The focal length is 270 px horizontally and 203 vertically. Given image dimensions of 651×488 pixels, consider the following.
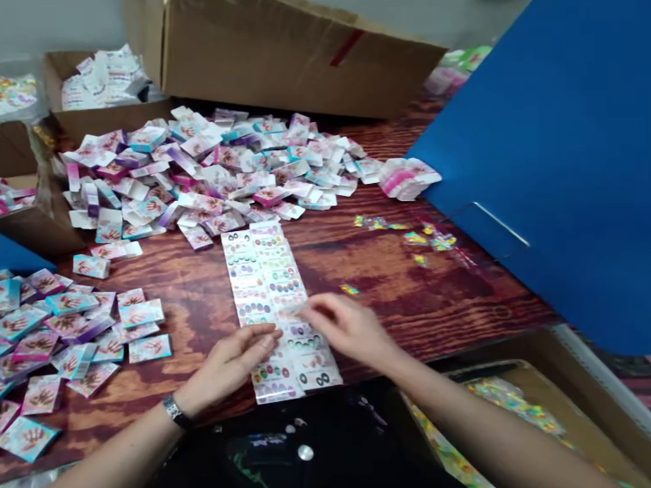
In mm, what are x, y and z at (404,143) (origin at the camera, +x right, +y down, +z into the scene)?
(202, -375, 902)

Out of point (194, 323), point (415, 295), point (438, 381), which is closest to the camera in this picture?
point (438, 381)

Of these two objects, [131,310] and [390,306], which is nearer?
[131,310]

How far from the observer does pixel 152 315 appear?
0.328m

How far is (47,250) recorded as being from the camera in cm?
34.0

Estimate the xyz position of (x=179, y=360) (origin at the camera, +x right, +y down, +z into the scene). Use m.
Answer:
(-0.214, 0.237, 0.346)

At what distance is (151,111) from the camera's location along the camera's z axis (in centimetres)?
58.0

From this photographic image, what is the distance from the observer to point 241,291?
1.387 ft

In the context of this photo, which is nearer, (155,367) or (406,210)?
(155,367)

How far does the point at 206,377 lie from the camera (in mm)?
243

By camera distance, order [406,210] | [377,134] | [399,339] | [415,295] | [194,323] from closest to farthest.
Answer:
[194,323] < [399,339] < [415,295] < [406,210] < [377,134]

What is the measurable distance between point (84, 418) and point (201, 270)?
331 mm

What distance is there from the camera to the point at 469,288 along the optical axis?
61.6 cm

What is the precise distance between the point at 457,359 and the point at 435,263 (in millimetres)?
340

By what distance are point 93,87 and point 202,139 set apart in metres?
0.497

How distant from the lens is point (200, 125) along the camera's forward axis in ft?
1.720

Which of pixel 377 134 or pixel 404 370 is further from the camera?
pixel 377 134

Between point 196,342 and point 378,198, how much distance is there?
58.5 centimetres

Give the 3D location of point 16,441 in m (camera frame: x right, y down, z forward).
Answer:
(-0.371, 0.328, 0.208)

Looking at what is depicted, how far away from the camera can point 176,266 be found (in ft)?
1.459

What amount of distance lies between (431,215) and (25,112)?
96.8 centimetres

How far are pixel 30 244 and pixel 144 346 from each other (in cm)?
28.7

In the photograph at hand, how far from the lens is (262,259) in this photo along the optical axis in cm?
47.6
